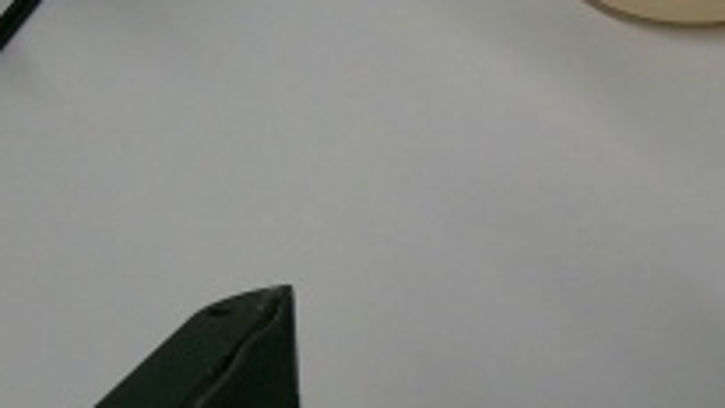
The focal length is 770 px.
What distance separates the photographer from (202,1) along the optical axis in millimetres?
305

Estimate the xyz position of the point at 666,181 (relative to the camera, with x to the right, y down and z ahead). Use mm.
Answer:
(83, -7, 199)

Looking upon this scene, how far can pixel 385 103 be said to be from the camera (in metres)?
0.245

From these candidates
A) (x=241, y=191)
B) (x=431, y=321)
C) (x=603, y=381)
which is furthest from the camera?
(x=241, y=191)

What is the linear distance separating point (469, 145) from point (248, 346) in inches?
5.95

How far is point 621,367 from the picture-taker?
0.168m

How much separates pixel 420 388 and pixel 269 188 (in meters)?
0.083

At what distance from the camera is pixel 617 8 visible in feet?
0.797

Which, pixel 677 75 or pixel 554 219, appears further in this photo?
pixel 677 75

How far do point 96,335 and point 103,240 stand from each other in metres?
0.033

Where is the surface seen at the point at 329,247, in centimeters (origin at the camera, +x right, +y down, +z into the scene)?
(-0.8, 1.2, 21.2)

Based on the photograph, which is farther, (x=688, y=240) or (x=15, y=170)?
(x=15, y=170)

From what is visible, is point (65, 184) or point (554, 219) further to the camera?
point (65, 184)

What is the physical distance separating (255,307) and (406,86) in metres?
0.166

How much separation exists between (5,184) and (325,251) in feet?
0.372

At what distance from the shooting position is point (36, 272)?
9.19 inches

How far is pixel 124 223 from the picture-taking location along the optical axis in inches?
9.35

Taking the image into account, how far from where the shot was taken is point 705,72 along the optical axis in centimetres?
22.3

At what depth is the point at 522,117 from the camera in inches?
8.95

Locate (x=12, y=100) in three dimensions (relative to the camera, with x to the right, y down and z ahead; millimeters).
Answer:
(-118, -34, 291)

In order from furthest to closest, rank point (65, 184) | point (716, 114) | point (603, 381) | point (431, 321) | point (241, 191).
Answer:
point (65, 184)
point (241, 191)
point (716, 114)
point (431, 321)
point (603, 381)

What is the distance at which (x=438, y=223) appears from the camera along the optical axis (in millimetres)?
209

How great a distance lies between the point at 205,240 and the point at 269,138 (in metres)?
0.040
